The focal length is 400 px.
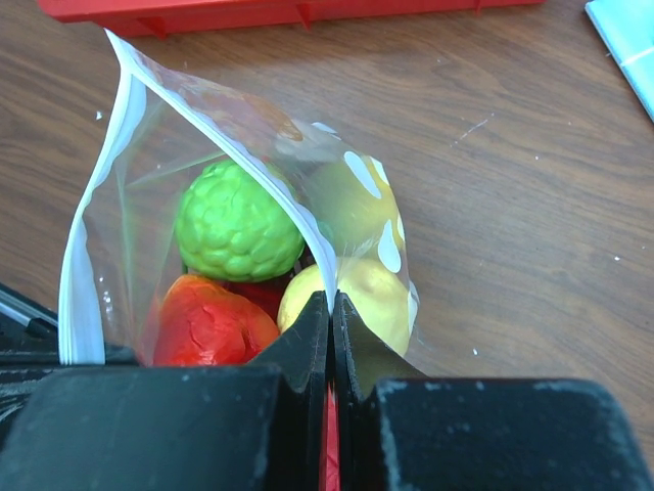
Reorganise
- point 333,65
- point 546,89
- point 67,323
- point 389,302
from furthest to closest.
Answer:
point 333,65 > point 546,89 > point 389,302 > point 67,323

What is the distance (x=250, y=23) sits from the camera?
0.36m

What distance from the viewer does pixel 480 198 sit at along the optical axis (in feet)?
1.14

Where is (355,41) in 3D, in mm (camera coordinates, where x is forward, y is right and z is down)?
(361, 18, -190)

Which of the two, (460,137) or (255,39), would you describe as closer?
(460,137)

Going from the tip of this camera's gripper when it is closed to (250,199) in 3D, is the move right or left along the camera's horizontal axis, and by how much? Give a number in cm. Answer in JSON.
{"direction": "left", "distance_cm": 4.4}

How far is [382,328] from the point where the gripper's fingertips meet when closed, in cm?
5.8

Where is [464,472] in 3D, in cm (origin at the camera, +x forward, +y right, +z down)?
(2.9, 0.9, 1.6)

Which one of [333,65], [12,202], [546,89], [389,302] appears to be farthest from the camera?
[12,202]

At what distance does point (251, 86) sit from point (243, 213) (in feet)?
0.72

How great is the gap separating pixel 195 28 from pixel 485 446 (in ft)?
1.44

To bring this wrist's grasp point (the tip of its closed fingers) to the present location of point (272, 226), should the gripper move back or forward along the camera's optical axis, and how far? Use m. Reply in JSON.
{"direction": "forward", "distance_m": 0.069}

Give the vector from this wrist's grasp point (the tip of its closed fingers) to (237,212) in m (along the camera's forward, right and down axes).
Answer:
(0.063, -0.050, -0.039)

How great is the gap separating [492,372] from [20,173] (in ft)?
1.73

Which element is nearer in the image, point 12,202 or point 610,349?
point 610,349

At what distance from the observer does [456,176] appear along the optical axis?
1.150ft

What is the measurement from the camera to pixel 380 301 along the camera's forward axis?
205mm

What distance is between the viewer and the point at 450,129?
0.35 m

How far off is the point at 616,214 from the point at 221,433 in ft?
1.26

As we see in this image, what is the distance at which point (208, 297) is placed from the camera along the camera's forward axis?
211 mm

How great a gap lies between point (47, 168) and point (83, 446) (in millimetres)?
507

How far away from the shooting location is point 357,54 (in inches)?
14.22

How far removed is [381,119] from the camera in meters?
0.36

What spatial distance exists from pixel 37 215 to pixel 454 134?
44.4 centimetres

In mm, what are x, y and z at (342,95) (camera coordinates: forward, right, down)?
(366, 7, -142)

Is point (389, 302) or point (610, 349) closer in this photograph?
point (389, 302)

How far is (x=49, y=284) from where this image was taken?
0.44 meters
